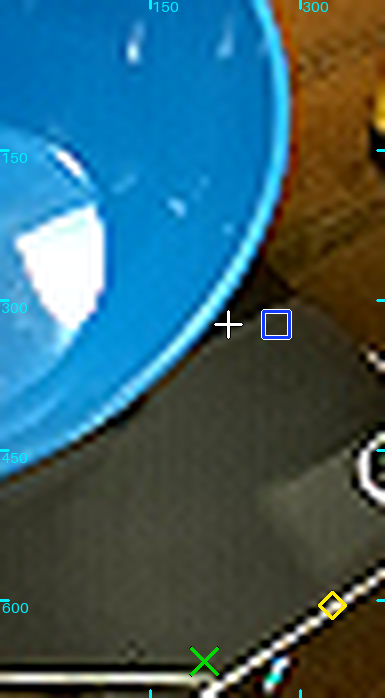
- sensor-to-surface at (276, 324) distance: 61.9 cm
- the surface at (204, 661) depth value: 46.5 cm
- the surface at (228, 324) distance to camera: 63.9 cm
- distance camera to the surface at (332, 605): 49.1 cm
